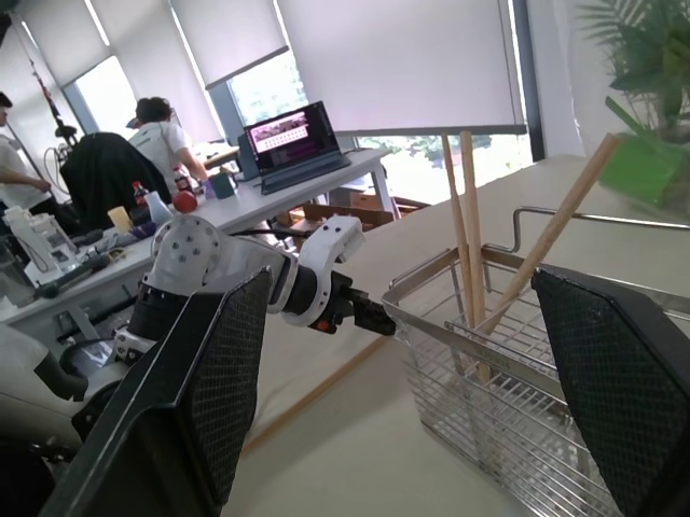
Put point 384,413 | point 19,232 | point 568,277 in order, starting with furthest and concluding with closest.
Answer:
point 19,232 → point 384,413 → point 568,277

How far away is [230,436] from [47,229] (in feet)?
4.563

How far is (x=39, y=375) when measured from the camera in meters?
0.347

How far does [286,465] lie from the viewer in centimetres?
36.9

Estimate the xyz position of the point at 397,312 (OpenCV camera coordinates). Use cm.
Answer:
(3.7, 3.5, 27.4)

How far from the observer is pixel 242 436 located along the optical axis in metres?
0.077

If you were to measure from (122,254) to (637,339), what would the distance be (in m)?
1.389

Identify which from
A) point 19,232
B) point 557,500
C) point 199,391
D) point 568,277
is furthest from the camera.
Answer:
point 19,232

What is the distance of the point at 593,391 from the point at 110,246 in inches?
56.43

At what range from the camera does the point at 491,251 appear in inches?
11.68

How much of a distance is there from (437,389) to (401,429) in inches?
2.71

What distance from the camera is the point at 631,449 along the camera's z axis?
0.068m

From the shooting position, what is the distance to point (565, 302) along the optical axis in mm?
88

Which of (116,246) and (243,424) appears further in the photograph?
(116,246)

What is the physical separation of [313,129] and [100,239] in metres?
0.825

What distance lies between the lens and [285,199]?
4.149ft

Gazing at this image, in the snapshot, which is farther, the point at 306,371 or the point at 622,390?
the point at 306,371

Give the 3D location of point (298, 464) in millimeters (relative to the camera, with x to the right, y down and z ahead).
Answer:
(-36, 178, 366)

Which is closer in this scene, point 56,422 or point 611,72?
point 56,422

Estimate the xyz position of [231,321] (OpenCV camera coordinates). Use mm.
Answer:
(-19, 11, 75)

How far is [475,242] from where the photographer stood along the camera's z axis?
0.300 metres

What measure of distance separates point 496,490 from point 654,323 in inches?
10.59

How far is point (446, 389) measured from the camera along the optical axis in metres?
0.288
